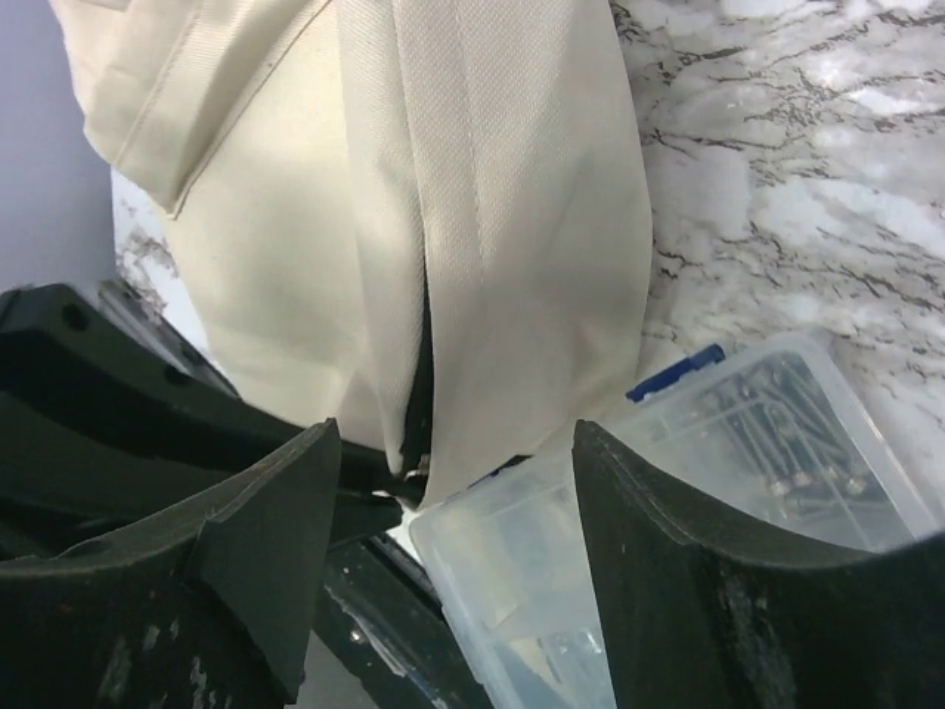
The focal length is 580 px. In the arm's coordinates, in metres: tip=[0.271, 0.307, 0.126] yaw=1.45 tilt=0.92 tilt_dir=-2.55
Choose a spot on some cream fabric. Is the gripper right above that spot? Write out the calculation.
Cream fabric: pixel (335, 151)
Where the gripper would land: (602, 376)
Gap right in the picture ≈ -0.089 m
Gap up in the picture ≈ 0.081 m
Picture right, in the arm's axes = (cos(yaw), sin(yaw)) = (cos(1.45), sin(1.45)) = (0.121, 0.993)
Picture up, in the arm's axes = (-sin(yaw), cos(yaw)) = (-0.993, 0.121)
Move = gap right × picture right + gap up × picture up = -0.089 × (0.121, 0.993) + 0.081 × (-0.993, 0.121) = (-0.091, -0.079) m
Target = tip + move = (0.271, 0.307) + (-0.091, -0.079) = (0.180, 0.228) m
Length of the move = √((-0.091)² + (-0.079)²) = 0.121 m
Lined up (within 0.02 m)? 0.121 ≥ 0.02, so no
